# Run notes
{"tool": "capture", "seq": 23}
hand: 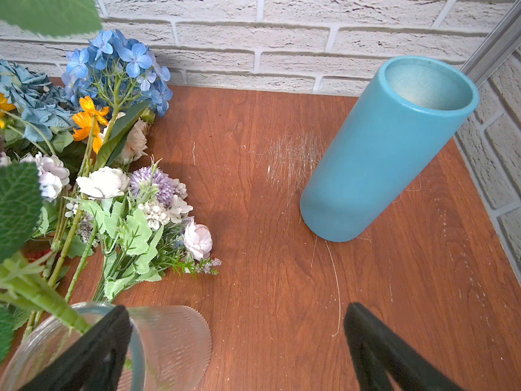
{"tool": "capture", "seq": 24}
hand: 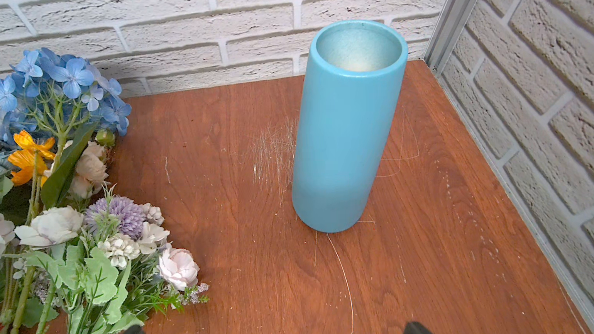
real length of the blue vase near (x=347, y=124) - 217 mm
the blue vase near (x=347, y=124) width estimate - 78 mm
